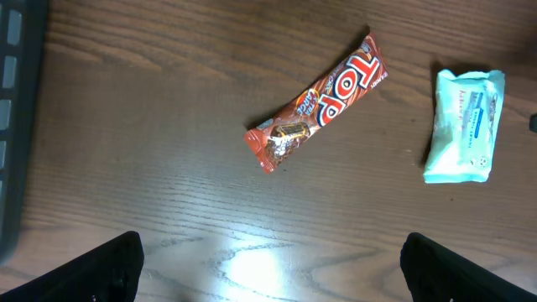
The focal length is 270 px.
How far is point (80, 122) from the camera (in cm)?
28.4
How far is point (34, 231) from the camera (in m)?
0.29
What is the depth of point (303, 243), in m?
0.33
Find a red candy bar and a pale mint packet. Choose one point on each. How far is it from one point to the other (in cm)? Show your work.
Red candy bar: at (282, 133), depth: about 28.2 cm
Pale mint packet: at (471, 91), depth: about 29.9 cm
Offset in the image plane: about 21.6 cm
Depth offset = 29.9 - 28.2 = 1.7 cm
Straight-line distance = sqrt(offset in the image plane^2 + depth offset^2) = sqrt(21.6^2 + 1.7^2) = 21.7 cm
